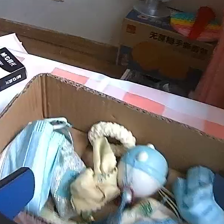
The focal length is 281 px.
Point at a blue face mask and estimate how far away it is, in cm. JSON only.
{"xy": [41, 150], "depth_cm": 22.4}
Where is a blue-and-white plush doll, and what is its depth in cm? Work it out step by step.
Position in the image: (144, 173)
Endpoints: (137, 145), (147, 197)
Apparent size = √((147 − 137)² + (197 − 145)²) = 53 px
Actual size ≈ 4.8 cm
Depth = focal length × actual size ÷ apparent size = 281 × 4.8 ÷ 53 = 25.4 cm
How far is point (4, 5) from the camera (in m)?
1.324
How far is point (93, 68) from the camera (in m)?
1.278
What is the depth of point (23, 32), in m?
1.385
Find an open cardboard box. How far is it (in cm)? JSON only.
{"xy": [60, 97], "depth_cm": 29.0}
